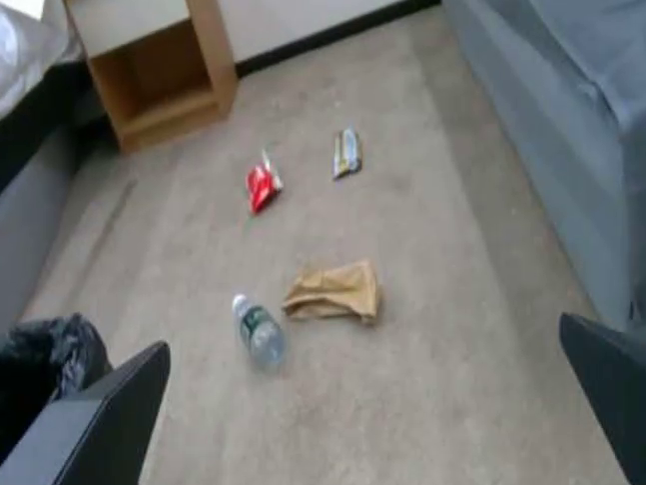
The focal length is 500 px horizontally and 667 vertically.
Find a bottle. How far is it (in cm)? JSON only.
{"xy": [263, 335], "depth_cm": 82.2}
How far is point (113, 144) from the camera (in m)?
1.903
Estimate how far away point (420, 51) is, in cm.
161.1
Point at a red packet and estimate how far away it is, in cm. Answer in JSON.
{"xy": [263, 180], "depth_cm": 122.7}
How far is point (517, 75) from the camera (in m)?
0.833
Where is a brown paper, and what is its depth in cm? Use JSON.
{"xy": [345, 290], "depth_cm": 85.9}
